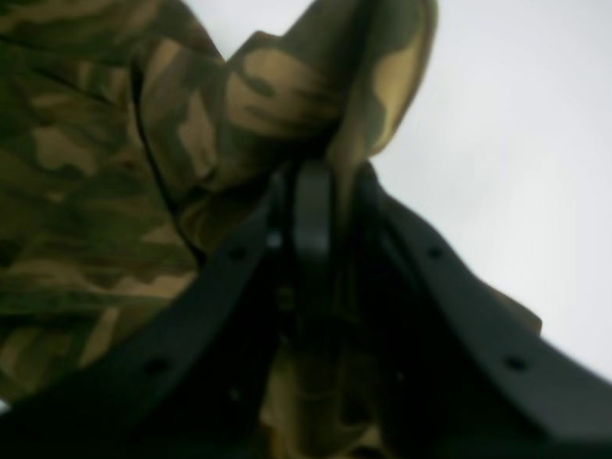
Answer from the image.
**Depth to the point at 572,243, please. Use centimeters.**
30.5 centimeters

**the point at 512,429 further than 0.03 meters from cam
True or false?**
true

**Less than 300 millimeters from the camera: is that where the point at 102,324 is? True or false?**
true

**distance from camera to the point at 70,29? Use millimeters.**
241 millimeters

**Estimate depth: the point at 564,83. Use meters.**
0.330 meters

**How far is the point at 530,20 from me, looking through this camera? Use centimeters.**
33.4 centimeters

